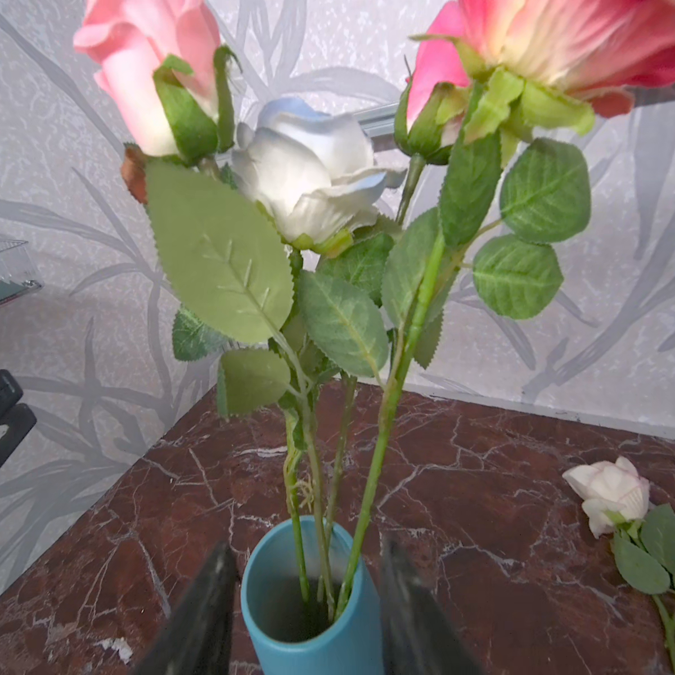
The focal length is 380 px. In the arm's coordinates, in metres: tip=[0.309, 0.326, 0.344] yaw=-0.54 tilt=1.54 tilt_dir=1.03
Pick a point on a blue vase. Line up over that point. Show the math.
Blue vase: pixel (343, 650)
Where the gripper would land: below the image
Gap right in the image: about -0.010 m
Gap up in the image: about 0.037 m
Image right, in the arm's axes = (cos(yaw), sin(yaw)) = (cos(-0.54), sin(-0.54)) = (0.858, -0.514)
Image up, in the arm's axes = (-sin(yaw), cos(yaw)) = (0.514, 0.858)
Move = gap right * image right + gap up * image up = -0.010 * (0.858, -0.514) + 0.037 * (0.514, 0.858) = (0.010, 0.037) m
Goal = tip + move = (0.309, 0.326) + (0.010, 0.037) = (0.319, 0.363) m
Distance to move = sqrt(0.010^2 + 0.037^2) = 0.038 m
Lined up already (within 0.02 m)? 0.038 >= 0.02, so no
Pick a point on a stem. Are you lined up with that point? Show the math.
Stem: pixel (414, 160)
Where the gripper would land: below the image
Gap right in the image: about 0.074 m
Gap up in the image: about 0.139 m
Image right, in the arm's axes = (cos(yaw), sin(yaw)) = (cos(-0.54), sin(-0.54)) = (0.858, -0.514)
Image up, in the arm's axes = (-sin(yaw), cos(yaw)) = (0.514, 0.858)
Move = gap right * image right + gap up * image up = 0.074 * (0.858, -0.514) + 0.139 * (0.514, 0.858) = (0.135, 0.081) m
Goal = tip + move = (0.309, 0.326) + (0.135, 0.081) = (0.444, 0.407) m
Distance to move = sqrt(0.135^2 + 0.081^2) = 0.157 m
Lined up (within 0.02 m)? 0.157 >= 0.02, so no
